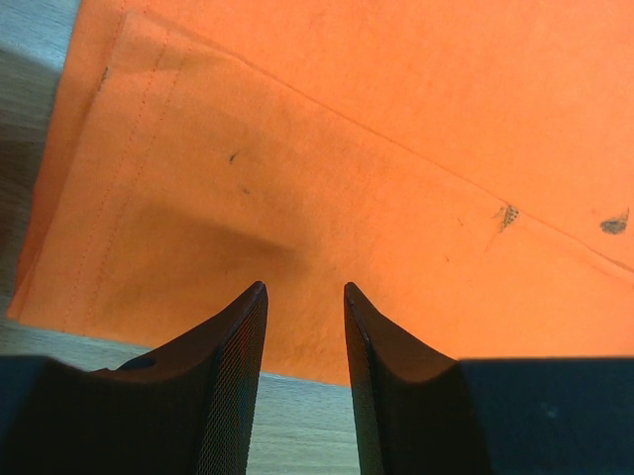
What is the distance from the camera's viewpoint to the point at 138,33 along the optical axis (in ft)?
0.442

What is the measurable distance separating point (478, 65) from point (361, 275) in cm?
11.2

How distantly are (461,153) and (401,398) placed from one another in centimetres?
16.6

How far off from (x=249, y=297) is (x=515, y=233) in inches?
6.16

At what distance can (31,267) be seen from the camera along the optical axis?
0.144 metres

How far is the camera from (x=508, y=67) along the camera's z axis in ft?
0.599

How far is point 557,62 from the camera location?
0.190 m

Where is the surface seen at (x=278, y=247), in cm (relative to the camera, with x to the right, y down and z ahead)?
(-1.8, 0.2, 17.1)

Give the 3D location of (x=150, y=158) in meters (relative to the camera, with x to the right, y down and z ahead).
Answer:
(-0.064, -0.032, 0.147)

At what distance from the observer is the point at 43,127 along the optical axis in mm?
134

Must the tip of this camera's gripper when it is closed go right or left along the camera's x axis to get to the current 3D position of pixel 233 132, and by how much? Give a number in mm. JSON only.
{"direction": "left", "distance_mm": 28}

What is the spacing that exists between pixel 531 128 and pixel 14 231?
232 mm

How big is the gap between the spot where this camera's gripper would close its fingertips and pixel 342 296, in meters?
0.043

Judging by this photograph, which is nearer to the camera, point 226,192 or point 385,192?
point 226,192

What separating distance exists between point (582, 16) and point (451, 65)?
0.077m

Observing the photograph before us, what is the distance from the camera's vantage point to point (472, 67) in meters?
0.177

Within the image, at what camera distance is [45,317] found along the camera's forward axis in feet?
0.491

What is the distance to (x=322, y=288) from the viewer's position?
183 mm

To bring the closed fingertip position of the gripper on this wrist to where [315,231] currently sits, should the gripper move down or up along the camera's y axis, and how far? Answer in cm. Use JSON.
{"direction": "up", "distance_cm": 2.4}

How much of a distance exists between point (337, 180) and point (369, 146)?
21 millimetres

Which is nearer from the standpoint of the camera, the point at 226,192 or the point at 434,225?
the point at 226,192

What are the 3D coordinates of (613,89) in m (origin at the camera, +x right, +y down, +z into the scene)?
(0.157, -0.082, 0.205)

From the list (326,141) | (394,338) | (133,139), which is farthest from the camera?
(326,141)

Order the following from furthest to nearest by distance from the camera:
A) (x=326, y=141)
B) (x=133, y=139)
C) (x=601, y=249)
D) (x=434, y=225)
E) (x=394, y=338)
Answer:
(x=601, y=249) > (x=434, y=225) > (x=326, y=141) > (x=133, y=139) > (x=394, y=338)

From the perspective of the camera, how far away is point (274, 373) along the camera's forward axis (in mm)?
187

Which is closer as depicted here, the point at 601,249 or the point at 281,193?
the point at 281,193

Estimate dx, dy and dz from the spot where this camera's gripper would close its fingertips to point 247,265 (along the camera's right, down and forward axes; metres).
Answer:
(-0.025, -0.009, 0.020)
